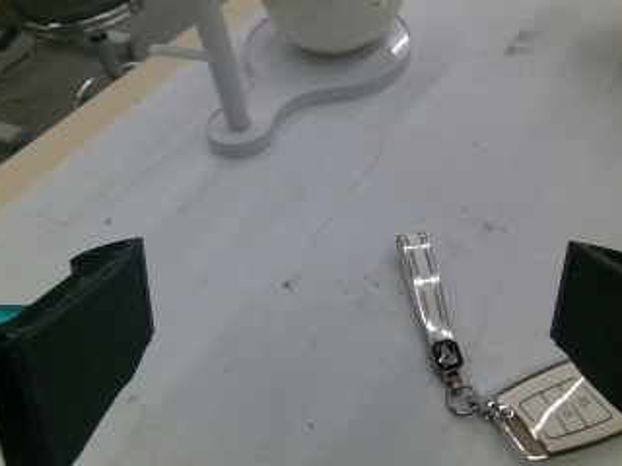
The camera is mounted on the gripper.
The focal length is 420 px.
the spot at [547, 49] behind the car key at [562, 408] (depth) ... 199 mm
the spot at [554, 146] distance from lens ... 337 mm
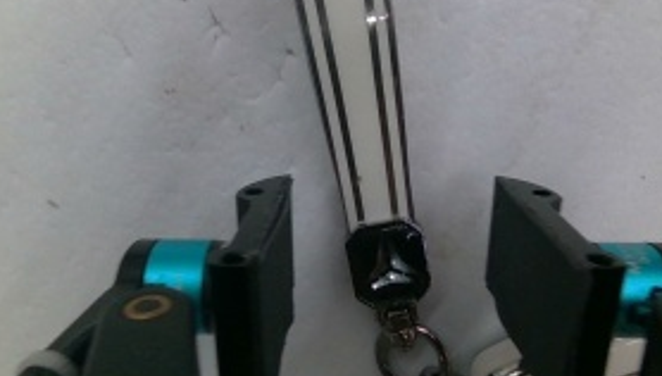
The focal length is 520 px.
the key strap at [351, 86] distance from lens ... 103 mm
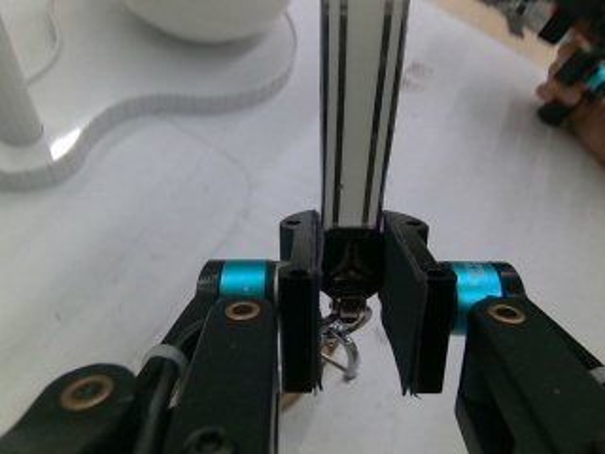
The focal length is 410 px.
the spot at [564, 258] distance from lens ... 292 mm
